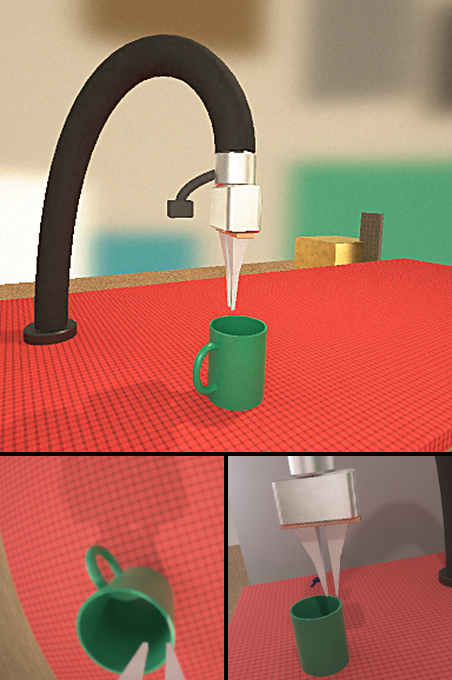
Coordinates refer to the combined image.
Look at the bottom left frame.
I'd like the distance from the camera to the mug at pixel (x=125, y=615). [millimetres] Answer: 251 mm
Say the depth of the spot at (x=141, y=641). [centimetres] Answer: 21.4 cm
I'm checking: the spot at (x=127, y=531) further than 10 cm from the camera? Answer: yep
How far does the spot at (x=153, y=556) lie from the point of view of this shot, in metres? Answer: 0.234 m
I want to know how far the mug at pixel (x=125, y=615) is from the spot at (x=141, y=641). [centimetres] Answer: 4.5 cm
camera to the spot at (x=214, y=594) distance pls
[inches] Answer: 8.7 in
